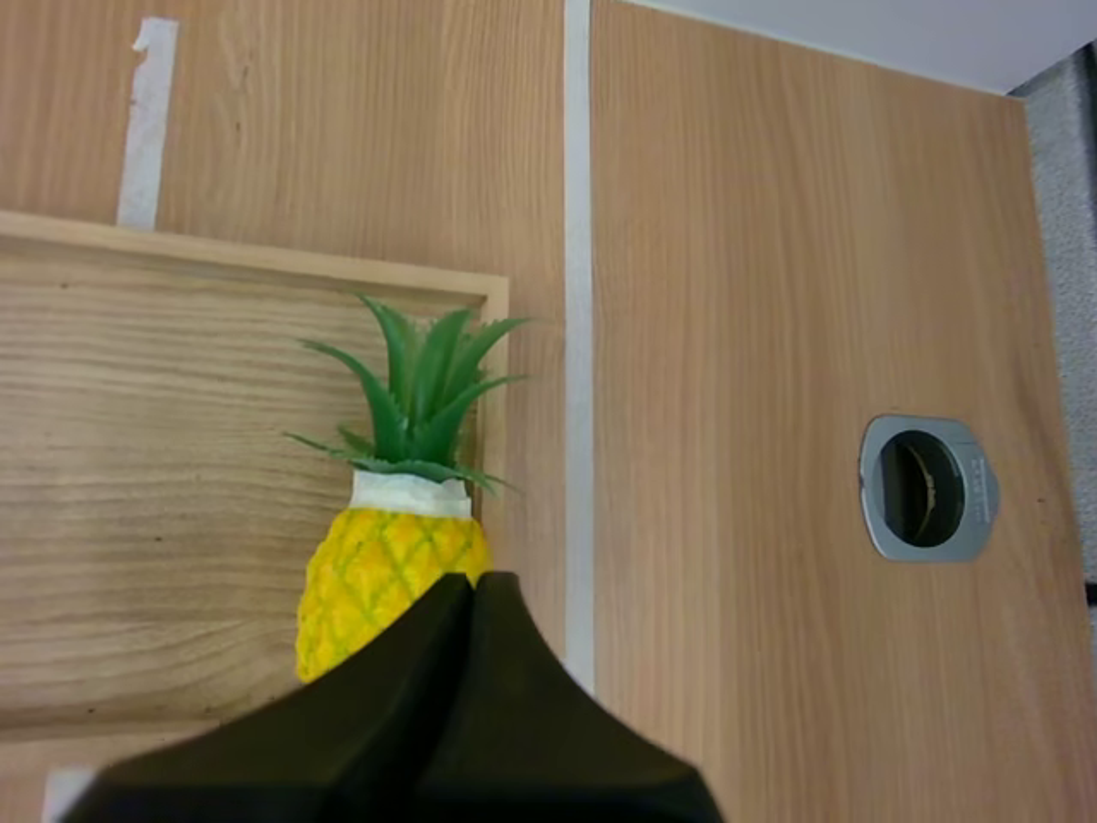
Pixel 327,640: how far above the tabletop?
roughly 6.0 cm
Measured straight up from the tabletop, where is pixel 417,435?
roughly 5.7 cm
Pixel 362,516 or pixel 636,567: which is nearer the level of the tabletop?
pixel 636,567
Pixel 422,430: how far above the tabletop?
roughly 5.7 cm
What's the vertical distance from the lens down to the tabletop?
roughly 25.1 cm
